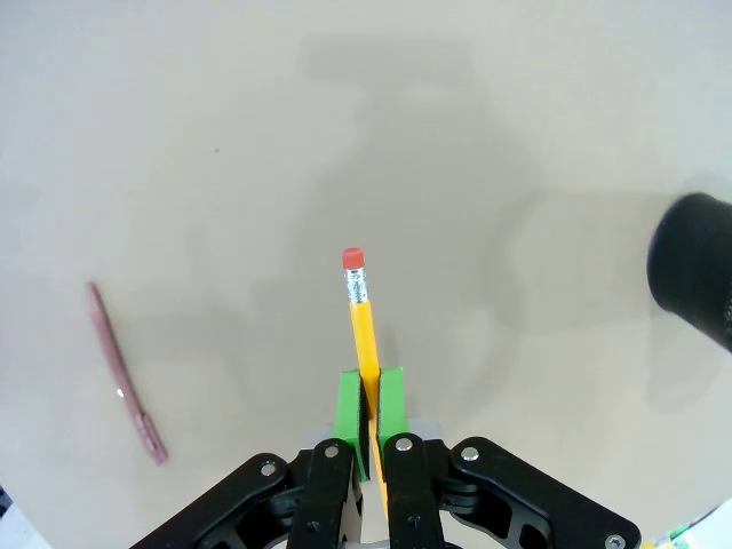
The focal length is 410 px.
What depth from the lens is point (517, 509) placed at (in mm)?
84

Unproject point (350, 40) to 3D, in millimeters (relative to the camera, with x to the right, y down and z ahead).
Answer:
(-9, -114, 173)

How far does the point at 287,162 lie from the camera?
0.194 metres

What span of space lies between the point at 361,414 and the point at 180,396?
0.166m

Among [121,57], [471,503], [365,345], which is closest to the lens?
[471,503]

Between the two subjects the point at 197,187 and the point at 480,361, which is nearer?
the point at 197,187

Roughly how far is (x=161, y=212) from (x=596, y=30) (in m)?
0.252

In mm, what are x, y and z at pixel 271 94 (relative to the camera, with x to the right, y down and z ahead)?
(-47, -91, 182)

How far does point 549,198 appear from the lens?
19.9 cm

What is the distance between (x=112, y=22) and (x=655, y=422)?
451 millimetres

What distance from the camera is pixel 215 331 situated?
22.6 centimetres

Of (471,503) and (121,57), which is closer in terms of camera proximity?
(471,503)

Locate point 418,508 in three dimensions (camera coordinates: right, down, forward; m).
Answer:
(0.011, 0.050, 0.083)

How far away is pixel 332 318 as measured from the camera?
0.223 metres

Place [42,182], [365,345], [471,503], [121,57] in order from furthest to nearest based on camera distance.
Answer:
[42,182]
[121,57]
[365,345]
[471,503]

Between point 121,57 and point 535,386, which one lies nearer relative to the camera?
point 121,57

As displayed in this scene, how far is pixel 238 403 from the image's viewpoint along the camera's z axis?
24.4 centimetres

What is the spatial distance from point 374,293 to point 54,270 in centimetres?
20.5

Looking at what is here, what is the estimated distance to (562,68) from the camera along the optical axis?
0.574 feet

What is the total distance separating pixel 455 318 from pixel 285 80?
5.97 inches

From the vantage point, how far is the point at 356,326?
0.454 feet

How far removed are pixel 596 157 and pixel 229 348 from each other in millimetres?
230

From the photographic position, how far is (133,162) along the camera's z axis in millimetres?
192
